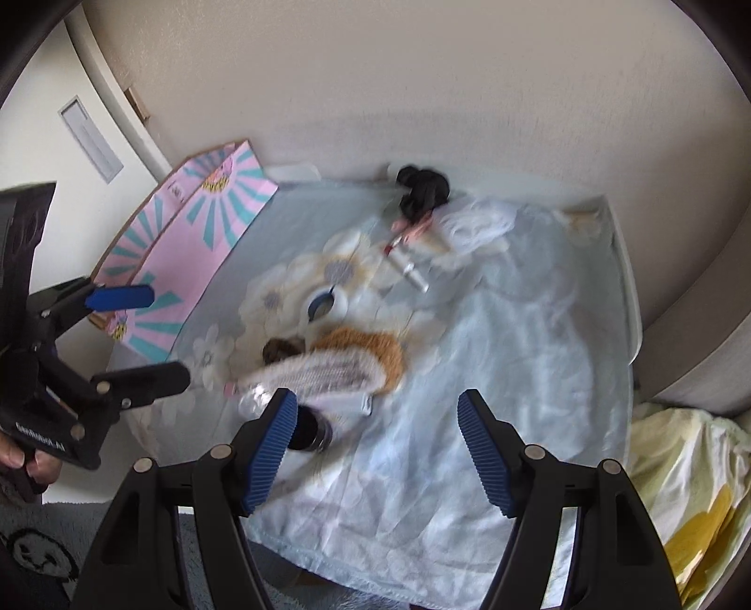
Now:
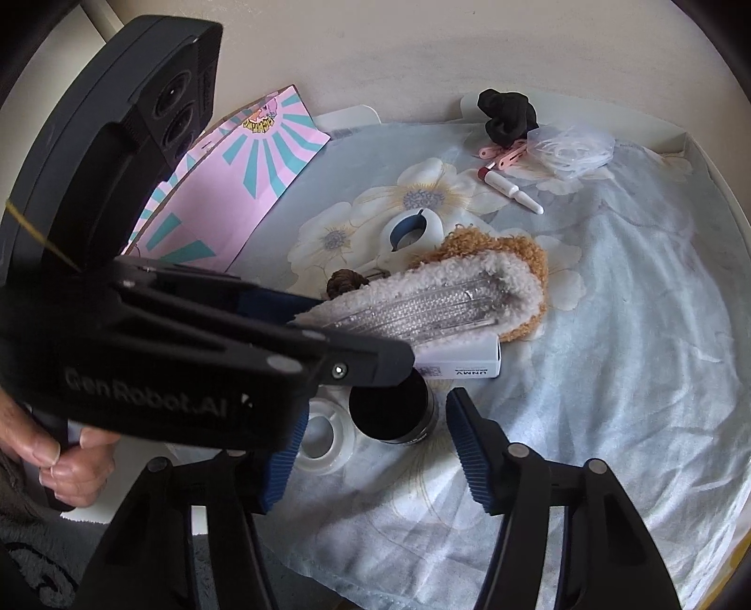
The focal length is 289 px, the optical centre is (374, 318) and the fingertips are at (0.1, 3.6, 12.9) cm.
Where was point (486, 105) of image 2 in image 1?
[403, 181]
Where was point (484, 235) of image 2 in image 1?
[355, 332]
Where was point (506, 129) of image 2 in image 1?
[414, 209]
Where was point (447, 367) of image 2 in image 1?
[335, 408]
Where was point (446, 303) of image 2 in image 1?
[330, 373]
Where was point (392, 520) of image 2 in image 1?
[304, 499]
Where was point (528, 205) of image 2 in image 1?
[416, 284]
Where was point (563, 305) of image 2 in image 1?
[420, 370]
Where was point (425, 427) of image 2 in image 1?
[320, 443]
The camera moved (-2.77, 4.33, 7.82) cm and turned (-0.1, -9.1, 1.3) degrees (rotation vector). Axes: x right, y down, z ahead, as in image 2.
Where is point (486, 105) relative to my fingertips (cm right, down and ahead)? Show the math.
In image 1: (403, 181)
Lens distortion: too large to triangulate
Depth by eye ≈ 18.6 cm
Right of the camera ≈ 9.8 cm
Down from the camera ≈ -18.6 cm
Offset = (right, down, depth) - fingertips = (9.8, -18.6, 18.6) - (0.1, 3.6, 12.9) = (9.7, -22.2, 5.7) cm
Would the fingertips close on that exact spot? no
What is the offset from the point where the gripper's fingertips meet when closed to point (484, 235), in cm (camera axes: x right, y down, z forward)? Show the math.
In image 1: (355, 332)
Lens distortion: too large to triangulate
Depth by eye ≈ 11.0 cm
Right of the camera ≈ 4.6 cm
Down from the camera ≈ -3.4 cm
Offset = (right, down, depth) - fingertips = (4.6, -3.4, 11.0) - (0.1, 3.6, 12.9) = (4.5, -7.0, -1.9) cm
Would the fingertips close on that exact spot? no
